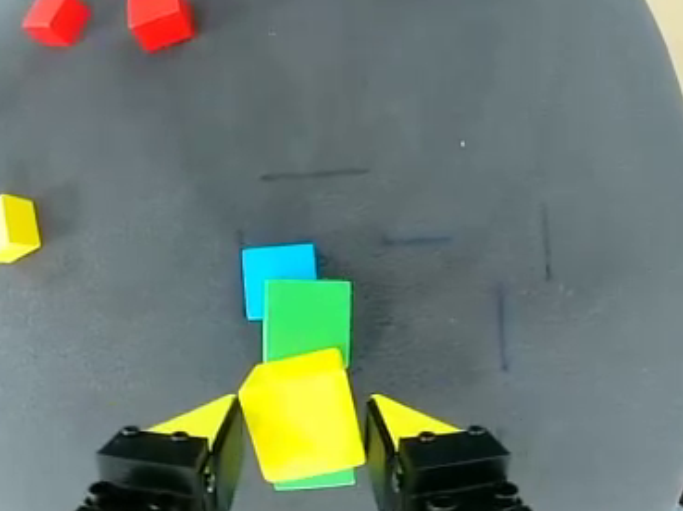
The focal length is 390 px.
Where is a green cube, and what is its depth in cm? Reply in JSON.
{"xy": [308, 313], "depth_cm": 13.0}
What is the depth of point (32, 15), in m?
0.168
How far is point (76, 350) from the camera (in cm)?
18.8
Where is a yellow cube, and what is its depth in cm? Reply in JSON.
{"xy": [2, 224], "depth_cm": 16.1}
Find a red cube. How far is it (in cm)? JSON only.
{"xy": [160, 8], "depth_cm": 16.7}
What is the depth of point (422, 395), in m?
0.186
